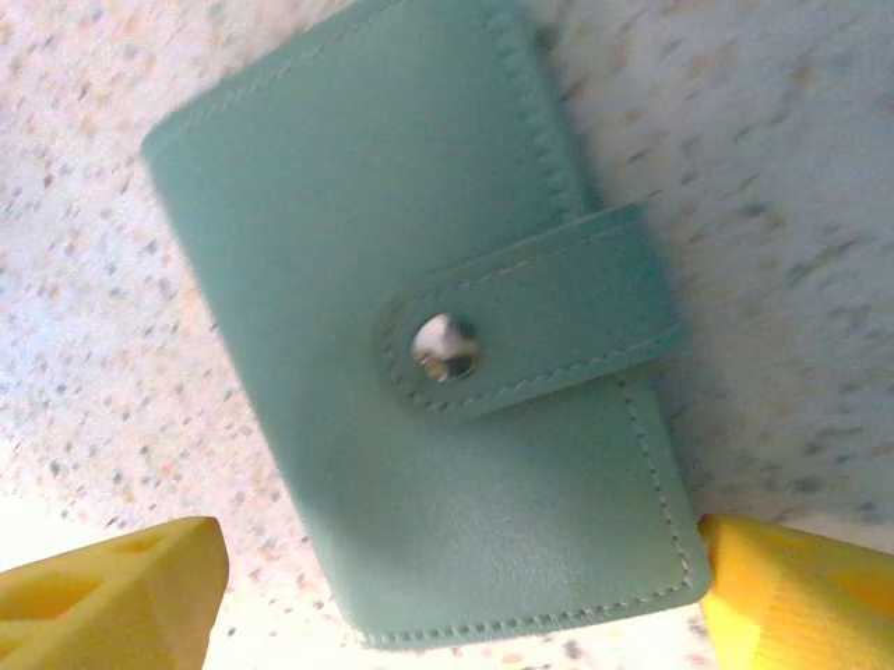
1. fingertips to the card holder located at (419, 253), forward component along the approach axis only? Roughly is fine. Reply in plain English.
About 13 millimeters, forward only.
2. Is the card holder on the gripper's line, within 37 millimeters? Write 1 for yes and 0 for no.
0
